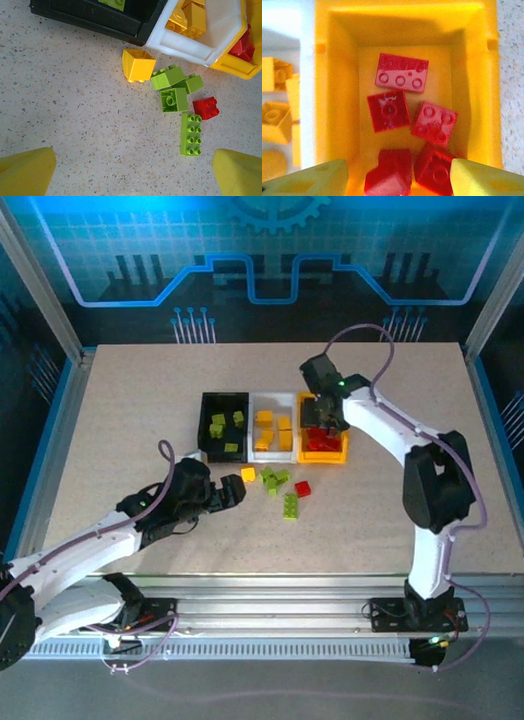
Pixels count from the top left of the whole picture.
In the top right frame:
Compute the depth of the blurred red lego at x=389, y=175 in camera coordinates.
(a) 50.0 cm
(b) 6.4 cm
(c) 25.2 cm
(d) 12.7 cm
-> (d)
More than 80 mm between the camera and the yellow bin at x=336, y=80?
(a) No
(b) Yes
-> (b)
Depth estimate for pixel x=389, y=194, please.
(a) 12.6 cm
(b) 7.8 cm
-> (a)
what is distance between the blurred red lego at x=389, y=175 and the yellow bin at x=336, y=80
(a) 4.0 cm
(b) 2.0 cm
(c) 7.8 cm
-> (c)
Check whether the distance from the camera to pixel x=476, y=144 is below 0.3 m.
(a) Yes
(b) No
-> (a)
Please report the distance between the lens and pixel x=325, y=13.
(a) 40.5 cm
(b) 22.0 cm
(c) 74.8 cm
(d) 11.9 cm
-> (d)
